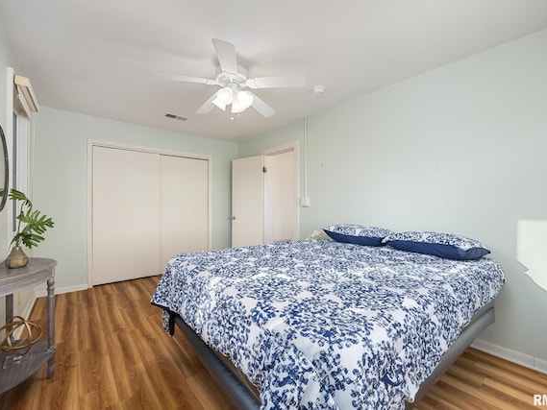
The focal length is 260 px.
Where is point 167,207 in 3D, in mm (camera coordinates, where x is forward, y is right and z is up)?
(4088, -1684, -46)

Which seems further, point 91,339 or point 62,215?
point 62,215

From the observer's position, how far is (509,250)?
1887mm

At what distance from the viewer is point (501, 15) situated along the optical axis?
5.32ft

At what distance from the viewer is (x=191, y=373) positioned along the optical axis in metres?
1.73

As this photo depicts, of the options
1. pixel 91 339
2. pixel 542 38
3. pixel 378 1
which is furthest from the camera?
pixel 91 339

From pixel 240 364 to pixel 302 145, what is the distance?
2.92 meters

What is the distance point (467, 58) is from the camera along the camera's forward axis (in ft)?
6.80

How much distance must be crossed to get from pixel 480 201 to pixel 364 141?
1196 mm

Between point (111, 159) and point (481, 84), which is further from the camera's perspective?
point (111, 159)

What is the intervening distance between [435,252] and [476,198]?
57 cm

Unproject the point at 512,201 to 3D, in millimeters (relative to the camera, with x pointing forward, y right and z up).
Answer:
(1870, 1727, 28)

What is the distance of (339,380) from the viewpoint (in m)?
0.76

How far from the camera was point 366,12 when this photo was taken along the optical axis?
1.57m

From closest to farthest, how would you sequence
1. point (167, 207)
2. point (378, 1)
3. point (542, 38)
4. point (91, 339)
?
point (378, 1), point (542, 38), point (91, 339), point (167, 207)

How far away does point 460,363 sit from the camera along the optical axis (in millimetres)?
1842

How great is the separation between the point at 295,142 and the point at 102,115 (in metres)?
2.58

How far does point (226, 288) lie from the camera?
4.26 feet

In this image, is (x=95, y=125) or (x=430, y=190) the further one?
(x=95, y=125)

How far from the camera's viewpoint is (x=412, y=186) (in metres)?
2.40

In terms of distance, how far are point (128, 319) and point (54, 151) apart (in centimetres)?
227

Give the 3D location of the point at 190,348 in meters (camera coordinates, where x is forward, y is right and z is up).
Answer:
(2.03, -0.65, -1.13)

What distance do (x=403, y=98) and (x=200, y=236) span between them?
11.6 feet
